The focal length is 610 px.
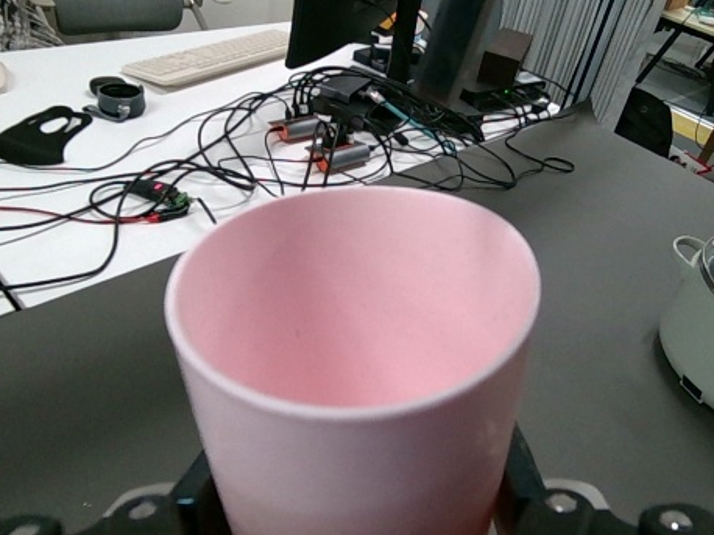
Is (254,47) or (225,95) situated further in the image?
(254,47)

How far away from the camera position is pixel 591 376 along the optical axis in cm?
70.4

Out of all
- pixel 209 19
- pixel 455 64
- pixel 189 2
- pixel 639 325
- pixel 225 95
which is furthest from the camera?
pixel 209 19

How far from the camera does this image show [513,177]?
1.052 m

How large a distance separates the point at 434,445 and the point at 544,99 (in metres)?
1.354

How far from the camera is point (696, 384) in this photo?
67.8 centimetres

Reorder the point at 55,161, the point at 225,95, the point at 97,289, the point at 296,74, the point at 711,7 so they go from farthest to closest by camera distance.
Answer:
the point at 711,7, the point at 296,74, the point at 225,95, the point at 55,161, the point at 97,289

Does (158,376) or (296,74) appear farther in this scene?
(296,74)

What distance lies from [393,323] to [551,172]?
1.029 meters

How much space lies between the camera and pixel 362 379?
0.159 m

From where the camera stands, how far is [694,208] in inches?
42.18

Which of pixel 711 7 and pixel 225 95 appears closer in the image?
pixel 225 95

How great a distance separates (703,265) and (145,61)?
1042 mm

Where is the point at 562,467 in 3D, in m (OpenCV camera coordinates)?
(0.208, 0.202, 0.602)

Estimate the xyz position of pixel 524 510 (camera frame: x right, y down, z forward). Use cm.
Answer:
(3.1, 4.5, 11.1)

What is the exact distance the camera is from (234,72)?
125.0 centimetres

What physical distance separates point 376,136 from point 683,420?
2.178 feet

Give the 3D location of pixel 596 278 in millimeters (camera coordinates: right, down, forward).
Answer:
(349, 16, 856)

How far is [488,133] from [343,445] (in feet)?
3.805

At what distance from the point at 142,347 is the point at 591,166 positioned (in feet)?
2.893

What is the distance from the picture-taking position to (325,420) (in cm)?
8.7

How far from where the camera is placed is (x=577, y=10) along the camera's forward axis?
232.8cm

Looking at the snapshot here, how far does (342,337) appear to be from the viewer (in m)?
0.152
